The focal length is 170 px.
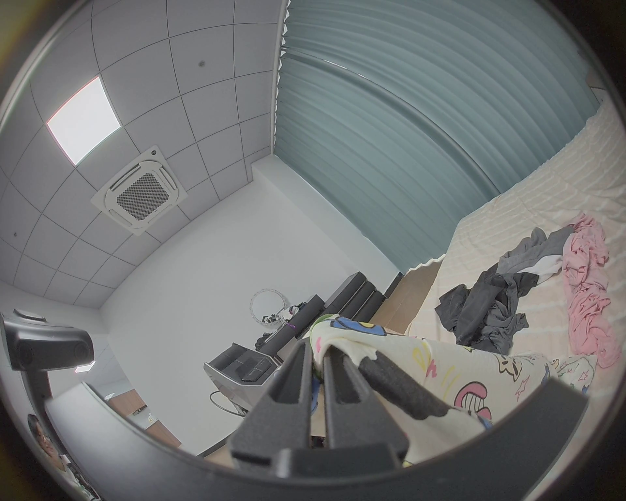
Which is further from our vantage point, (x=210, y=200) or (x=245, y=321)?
(x=210, y=200)

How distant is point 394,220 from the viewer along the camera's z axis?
1.843 m

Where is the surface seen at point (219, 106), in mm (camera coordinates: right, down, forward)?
(-1033, -1595, 1360)

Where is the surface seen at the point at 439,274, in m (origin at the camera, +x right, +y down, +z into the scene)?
(0.721, 0.136, 0.811)

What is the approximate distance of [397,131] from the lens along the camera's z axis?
115.9cm

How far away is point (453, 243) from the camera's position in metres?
0.915

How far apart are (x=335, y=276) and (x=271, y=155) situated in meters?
2.289

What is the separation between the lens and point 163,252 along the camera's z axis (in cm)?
213.7

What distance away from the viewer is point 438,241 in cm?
155.1

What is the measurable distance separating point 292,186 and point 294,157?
44.2cm

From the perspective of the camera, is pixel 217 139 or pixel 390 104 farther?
pixel 217 139

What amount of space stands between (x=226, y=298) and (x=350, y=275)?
1.807m

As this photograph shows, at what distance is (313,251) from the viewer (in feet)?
8.452

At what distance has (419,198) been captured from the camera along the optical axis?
1.435m

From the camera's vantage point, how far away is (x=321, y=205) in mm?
2439

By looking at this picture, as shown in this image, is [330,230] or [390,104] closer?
[390,104]

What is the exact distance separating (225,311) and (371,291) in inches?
78.53

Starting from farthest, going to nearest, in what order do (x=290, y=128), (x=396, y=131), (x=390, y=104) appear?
(x=290, y=128) → (x=396, y=131) → (x=390, y=104)

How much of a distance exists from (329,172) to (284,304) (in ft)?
6.142

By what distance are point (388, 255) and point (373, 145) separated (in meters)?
1.501

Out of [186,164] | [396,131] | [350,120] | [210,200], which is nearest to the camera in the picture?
[396,131]

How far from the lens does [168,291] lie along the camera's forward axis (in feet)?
6.515

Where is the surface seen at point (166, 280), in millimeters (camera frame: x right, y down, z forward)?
(-2198, 445, 2027)
